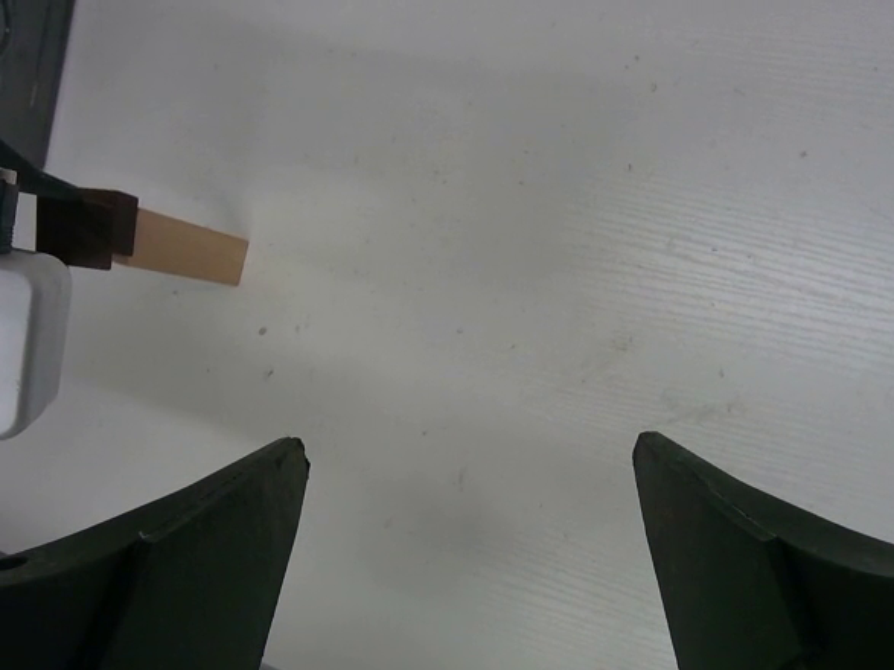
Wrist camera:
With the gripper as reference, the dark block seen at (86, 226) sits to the left.
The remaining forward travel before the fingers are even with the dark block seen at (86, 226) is 14.4 cm.
